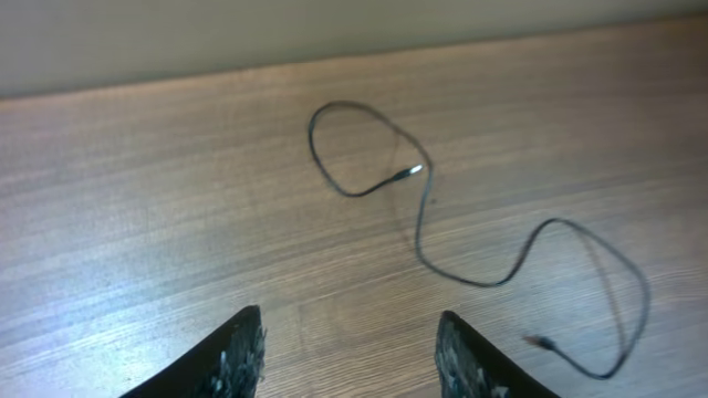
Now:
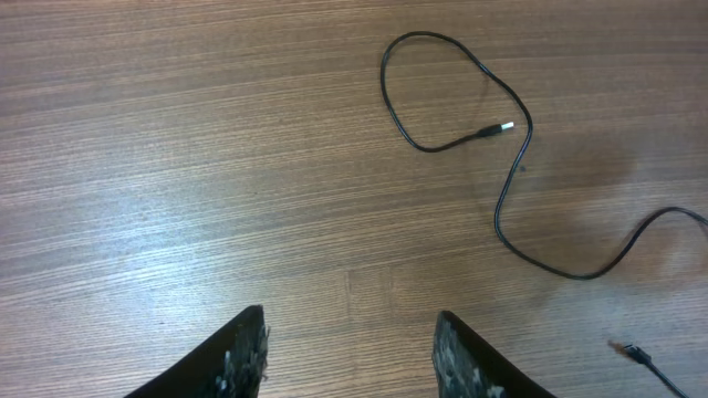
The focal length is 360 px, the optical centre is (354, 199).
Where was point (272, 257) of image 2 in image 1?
[229, 303]
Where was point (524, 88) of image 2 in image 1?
[427, 138]
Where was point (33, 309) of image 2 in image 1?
out of view
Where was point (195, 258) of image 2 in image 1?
[157, 313]
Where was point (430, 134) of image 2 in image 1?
[356, 182]
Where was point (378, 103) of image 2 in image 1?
[309, 162]
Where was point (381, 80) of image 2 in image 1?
[309, 142]
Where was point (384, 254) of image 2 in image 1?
[327, 288]
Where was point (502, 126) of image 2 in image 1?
[412, 170]
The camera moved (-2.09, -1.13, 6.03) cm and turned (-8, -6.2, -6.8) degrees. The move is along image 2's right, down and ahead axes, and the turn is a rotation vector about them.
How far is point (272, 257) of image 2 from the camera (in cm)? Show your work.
In image 1: (229, 303)
Lens distortion: small
Corrected for the turn = (229, 303) rotated by (8, 6.2, 6.8) degrees = (266, 236)
Shift in y = 236 − 257 = -21 px
Pixels from centre = 236 − 199 = 37 px
Depth = (focal length × move down − pixels from centre × move ahead) / shift = (360 × (-1.13) − 37 × 6.03) / (-21) = (-406.8 − 223.11) / (-21) = -629.91 / (-21) = 30.0 cm
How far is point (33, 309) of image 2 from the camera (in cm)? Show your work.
In image 1: out of view, so can't triangulate
Depth by eye ≈ 28.8 cm
